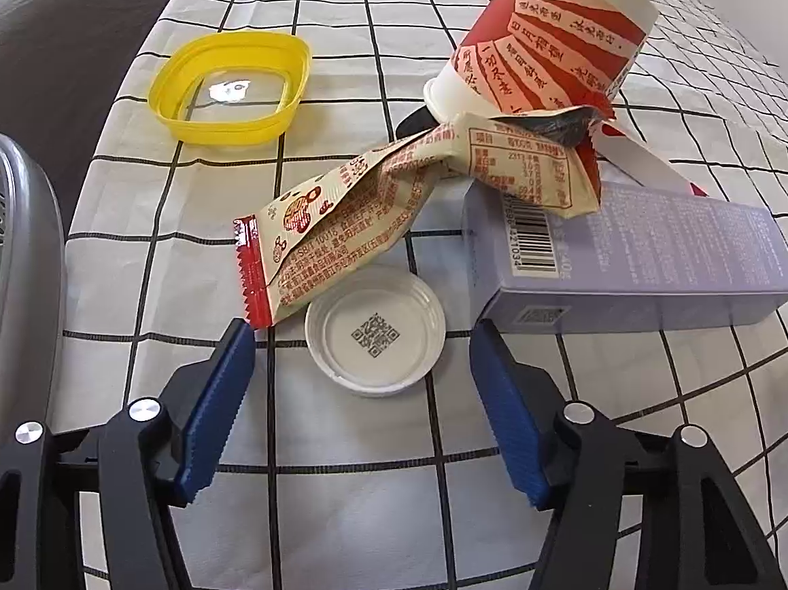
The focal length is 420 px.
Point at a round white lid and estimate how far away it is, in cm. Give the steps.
Position in the image: (376, 332)
Edges: (319, 366), (435, 297)
Apparent span = sqrt((435 - 319)^2 + (366 - 297)^2) = 135 px
Physical span ≈ 4.2 cm
Distance from the camera = focal length * physical span / apparent span = 420 * 4.2 / 135 = 13.1 cm
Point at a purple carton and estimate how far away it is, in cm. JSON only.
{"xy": [670, 261], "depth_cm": 10.7}
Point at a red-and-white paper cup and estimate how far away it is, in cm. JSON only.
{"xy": [561, 34], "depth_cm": 10.9}
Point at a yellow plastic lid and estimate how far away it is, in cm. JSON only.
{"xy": [243, 50], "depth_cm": 19.2}
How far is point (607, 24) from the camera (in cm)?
10.2
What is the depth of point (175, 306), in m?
0.13
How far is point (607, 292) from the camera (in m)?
0.10
